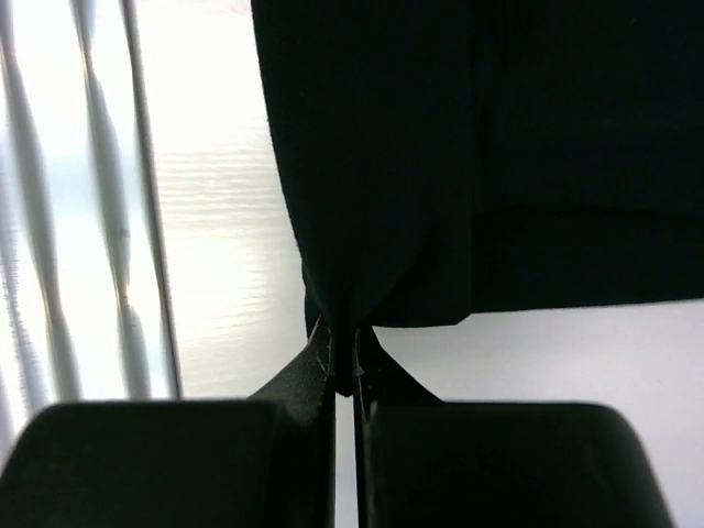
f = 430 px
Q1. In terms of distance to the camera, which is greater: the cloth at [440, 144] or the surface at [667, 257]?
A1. surface at [667, 257]

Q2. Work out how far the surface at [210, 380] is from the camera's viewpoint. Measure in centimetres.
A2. 19.6

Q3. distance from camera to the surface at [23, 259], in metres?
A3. 0.175

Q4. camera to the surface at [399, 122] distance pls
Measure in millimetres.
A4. 174

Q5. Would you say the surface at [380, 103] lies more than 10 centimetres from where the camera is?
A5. yes

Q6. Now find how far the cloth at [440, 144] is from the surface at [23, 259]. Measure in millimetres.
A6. 178

